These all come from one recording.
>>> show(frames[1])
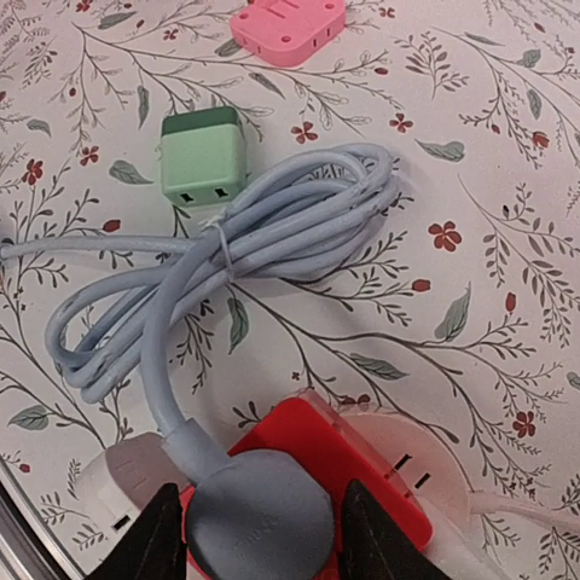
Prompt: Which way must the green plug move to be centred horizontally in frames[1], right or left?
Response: Right

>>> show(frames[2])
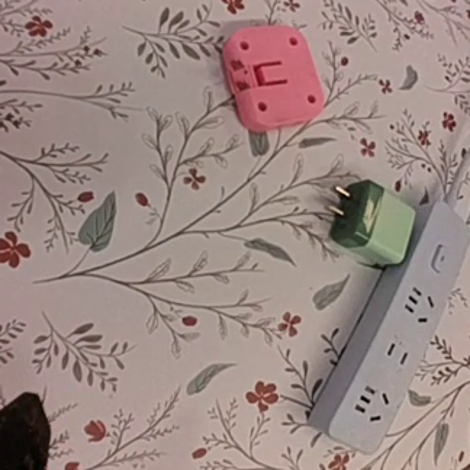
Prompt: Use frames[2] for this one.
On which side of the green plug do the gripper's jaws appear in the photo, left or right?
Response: Left

